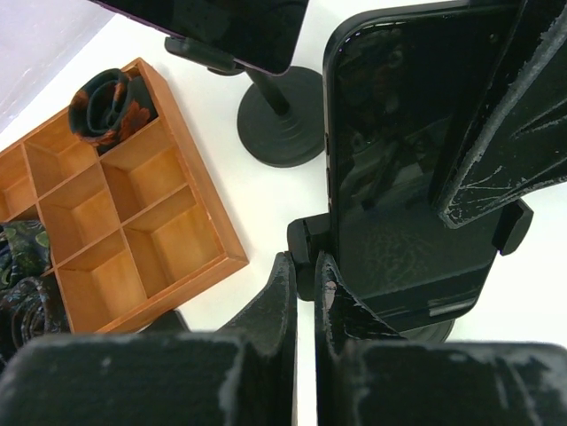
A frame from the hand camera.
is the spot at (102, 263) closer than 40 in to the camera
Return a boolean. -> true
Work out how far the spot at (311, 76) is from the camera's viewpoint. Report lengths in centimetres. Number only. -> 40.1
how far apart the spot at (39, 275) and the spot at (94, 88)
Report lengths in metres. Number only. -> 0.202
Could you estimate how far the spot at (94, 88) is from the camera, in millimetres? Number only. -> 422
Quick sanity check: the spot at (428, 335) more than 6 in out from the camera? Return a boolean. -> true
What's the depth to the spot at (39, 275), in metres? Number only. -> 0.408
